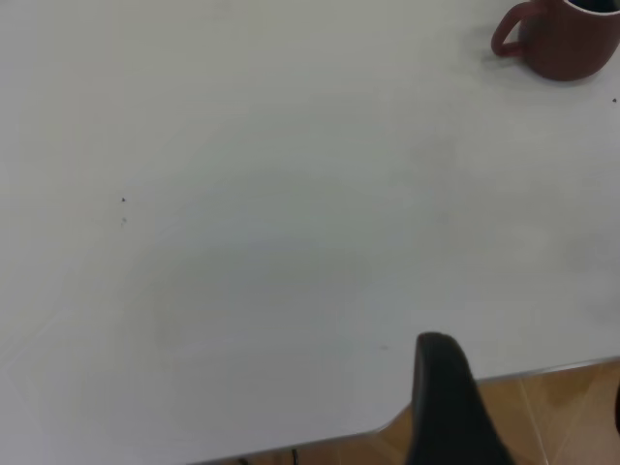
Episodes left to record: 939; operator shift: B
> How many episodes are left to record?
There are 939 episodes left to record.
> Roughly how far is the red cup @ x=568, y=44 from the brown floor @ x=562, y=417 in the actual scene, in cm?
96
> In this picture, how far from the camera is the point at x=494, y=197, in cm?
54
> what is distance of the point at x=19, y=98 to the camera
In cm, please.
58
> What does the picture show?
A mostly bare whitish tabletop with a dark red mug at the top right, a brown floor beyond the table's edge, and a dark gripper finger at the bottom.
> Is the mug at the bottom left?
No, the mug is at the top right.
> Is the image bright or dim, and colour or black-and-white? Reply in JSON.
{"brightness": "somewhat dim", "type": "colour"}
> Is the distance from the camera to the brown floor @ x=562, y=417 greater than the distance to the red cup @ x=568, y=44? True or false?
True.
